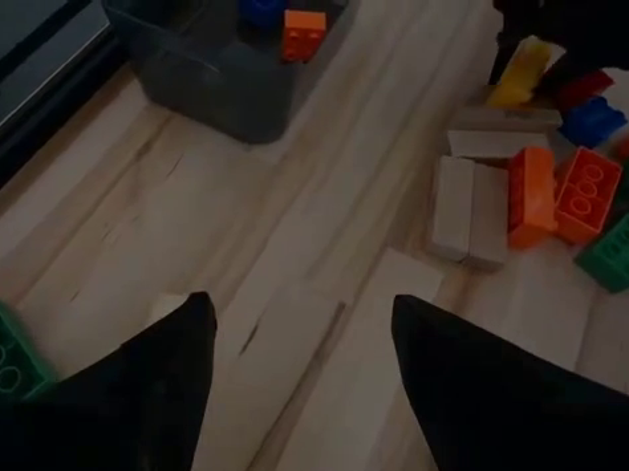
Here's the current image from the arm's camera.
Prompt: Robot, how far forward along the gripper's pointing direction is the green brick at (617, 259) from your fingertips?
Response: 160 millimeters

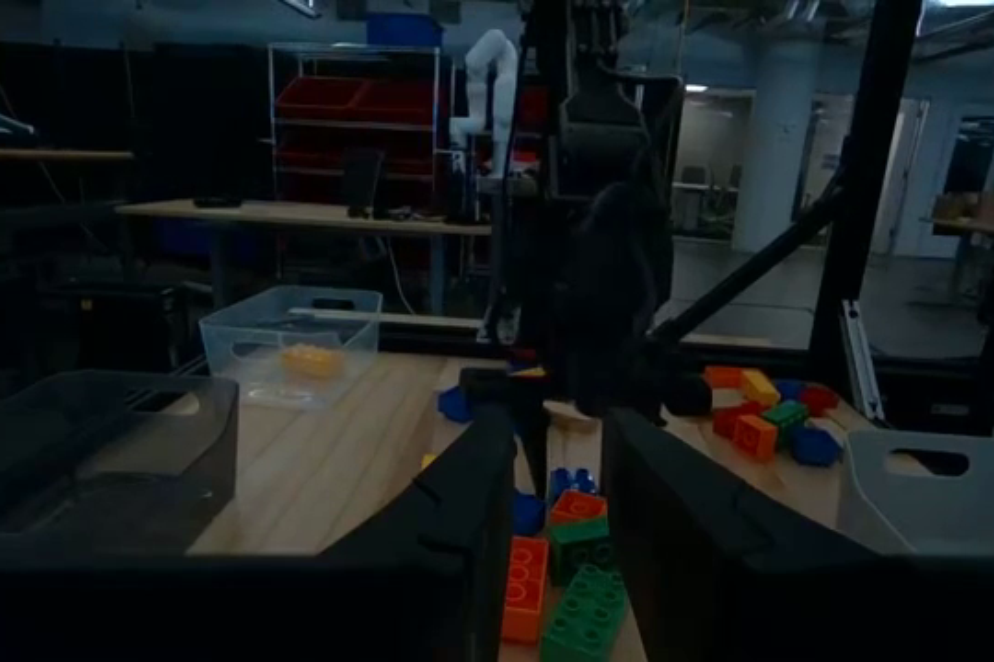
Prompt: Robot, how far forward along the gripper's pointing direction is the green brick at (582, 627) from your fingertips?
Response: 143 millimeters

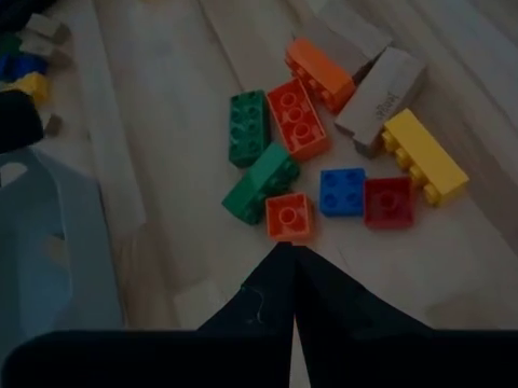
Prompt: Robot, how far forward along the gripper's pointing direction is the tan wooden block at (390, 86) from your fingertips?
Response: 181 millimeters

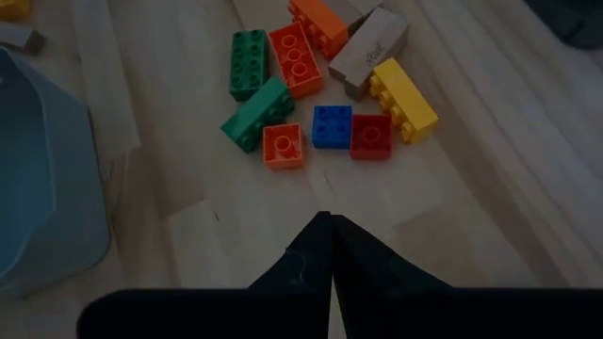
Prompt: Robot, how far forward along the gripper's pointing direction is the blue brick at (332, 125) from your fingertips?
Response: 155 millimeters

